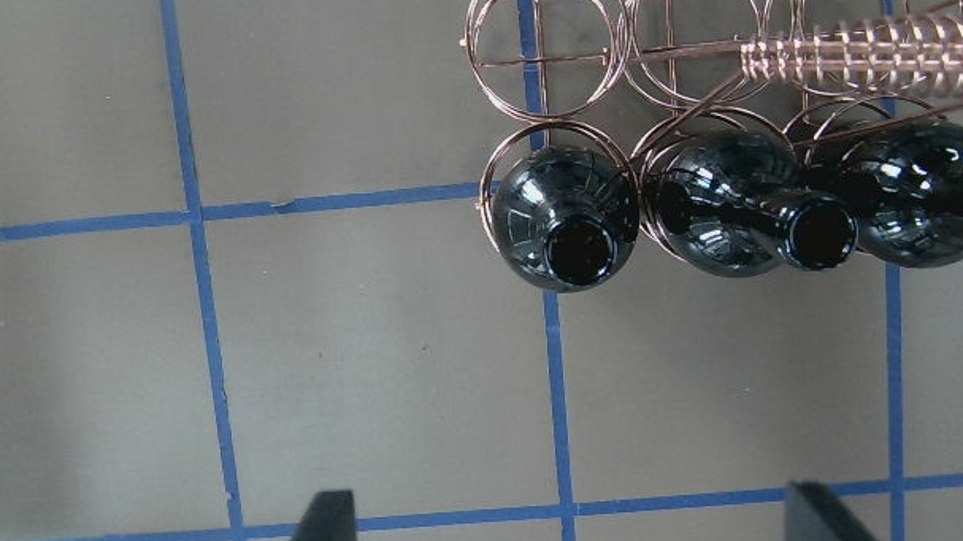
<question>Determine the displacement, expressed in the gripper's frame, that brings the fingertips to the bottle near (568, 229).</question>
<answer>0.3 inches to the right; 2.0 inches up; 3.9 inches forward</answer>
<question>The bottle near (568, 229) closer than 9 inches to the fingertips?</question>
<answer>yes</answer>
